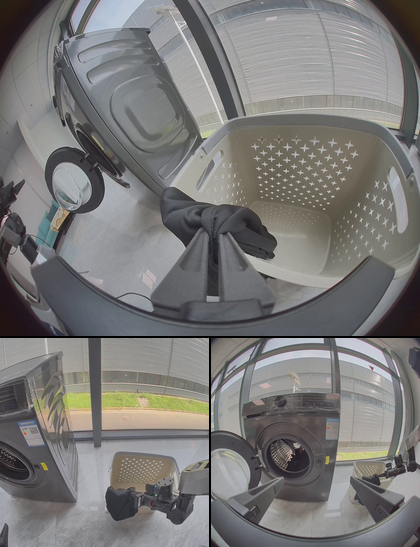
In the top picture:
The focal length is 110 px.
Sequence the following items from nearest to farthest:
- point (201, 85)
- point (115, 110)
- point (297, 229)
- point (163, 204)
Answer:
point (163, 204)
point (115, 110)
point (297, 229)
point (201, 85)

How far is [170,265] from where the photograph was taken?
1.220 feet

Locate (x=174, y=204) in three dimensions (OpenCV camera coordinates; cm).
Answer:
(-4.3, 4.5, 13.2)

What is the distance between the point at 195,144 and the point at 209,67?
401 mm

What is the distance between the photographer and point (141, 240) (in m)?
0.517

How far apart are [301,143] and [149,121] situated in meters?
0.427

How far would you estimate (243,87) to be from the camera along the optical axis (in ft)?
1.851

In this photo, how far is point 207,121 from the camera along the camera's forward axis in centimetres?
81.3

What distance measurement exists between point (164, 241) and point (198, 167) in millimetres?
483

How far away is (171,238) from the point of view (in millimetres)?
473

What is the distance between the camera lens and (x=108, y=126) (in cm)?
22.1

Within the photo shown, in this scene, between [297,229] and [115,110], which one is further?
[297,229]

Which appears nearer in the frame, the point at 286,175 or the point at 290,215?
the point at 286,175

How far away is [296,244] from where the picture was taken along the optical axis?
277 millimetres

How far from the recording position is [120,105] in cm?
24.4

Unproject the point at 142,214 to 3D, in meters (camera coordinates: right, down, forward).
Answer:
(-0.458, 0.317, 0.669)

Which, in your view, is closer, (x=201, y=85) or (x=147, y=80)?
(x=147, y=80)

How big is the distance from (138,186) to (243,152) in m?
0.400

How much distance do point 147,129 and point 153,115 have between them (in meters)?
0.061

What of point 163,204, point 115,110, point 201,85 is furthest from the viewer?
point 201,85

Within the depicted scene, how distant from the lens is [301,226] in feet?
0.980

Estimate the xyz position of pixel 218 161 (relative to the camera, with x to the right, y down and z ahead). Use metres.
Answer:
(0.021, -0.016, 0.269)

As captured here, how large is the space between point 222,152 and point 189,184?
0.115 meters
